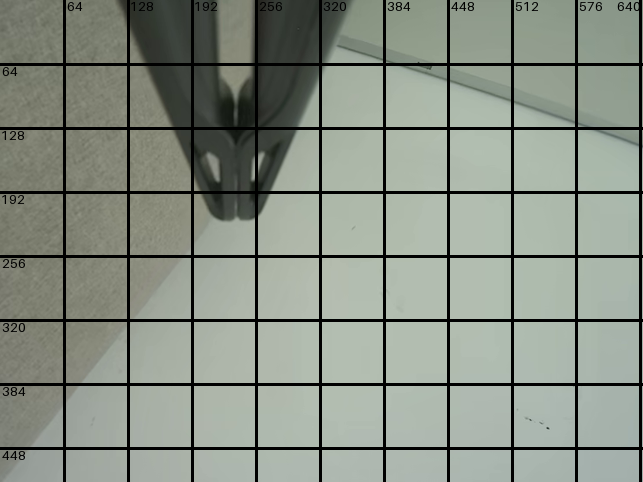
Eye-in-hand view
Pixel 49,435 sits 49 centimeters from the camera.
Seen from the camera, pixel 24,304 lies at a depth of 23 centimeters.
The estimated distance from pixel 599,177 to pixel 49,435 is 113 centimeters.
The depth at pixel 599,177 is 101 centimeters.
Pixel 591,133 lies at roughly 111 centimeters from the camera.
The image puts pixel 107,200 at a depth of 26 centimeters.
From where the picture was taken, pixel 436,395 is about 65 centimeters away.
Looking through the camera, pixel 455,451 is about 61 centimeters away.
